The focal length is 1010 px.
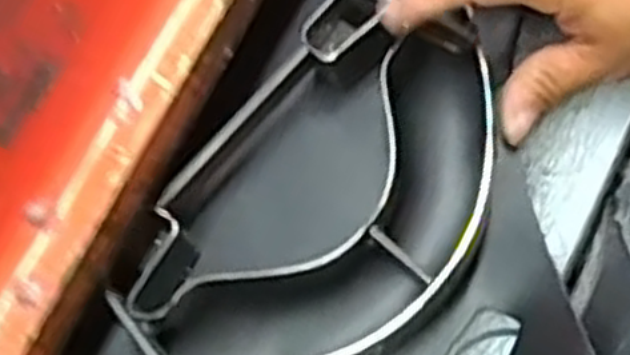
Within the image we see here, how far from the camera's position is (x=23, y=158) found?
0.373 metres

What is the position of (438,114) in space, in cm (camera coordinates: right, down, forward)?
(5.6, -2.8, 44.9)

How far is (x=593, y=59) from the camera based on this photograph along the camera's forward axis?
40.9 cm

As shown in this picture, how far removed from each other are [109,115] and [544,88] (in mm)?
177

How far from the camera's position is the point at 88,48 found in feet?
1.247

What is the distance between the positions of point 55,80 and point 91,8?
0.095 ft

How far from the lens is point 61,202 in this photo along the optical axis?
0.389 metres

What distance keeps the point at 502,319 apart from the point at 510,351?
13 millimetres

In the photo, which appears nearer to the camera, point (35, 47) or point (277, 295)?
point (35, 47)

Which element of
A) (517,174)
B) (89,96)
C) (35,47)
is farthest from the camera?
(517,174)

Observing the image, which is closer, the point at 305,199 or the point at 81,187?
the point at 81,187

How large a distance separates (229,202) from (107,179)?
3.14 inches

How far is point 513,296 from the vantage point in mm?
407

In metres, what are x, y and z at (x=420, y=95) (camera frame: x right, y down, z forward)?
(0.048, -0.038, 0.460)

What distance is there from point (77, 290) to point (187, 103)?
83 mm

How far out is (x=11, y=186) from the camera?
0.375 meters

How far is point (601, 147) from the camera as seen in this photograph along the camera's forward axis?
42.8 cm

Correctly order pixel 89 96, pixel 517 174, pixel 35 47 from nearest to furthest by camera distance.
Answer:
pixel 35 47 < pixel 89 96 < pixel 517 174

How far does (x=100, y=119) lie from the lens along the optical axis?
394 mm

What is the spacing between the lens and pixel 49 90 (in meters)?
0.370

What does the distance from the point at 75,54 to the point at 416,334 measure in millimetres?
174

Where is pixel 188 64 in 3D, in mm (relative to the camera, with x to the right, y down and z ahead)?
(-49, -44, 402)

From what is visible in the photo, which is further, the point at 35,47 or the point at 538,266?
the point at 538,266
